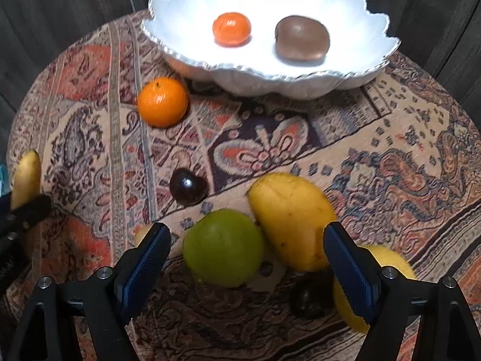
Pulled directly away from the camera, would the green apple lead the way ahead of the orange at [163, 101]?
no
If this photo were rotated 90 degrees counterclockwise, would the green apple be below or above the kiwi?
below
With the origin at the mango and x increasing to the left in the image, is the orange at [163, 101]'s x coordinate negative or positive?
positive
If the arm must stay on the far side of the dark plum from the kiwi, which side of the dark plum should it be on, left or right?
left
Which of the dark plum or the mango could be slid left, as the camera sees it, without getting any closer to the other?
the dark plum
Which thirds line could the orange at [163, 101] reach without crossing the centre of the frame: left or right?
left
